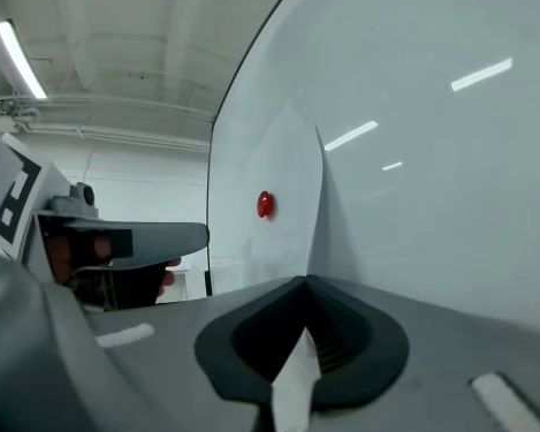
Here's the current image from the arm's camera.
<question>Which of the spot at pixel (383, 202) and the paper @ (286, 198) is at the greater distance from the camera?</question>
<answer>The paper @ (286, 198) sits farther back.</answer>
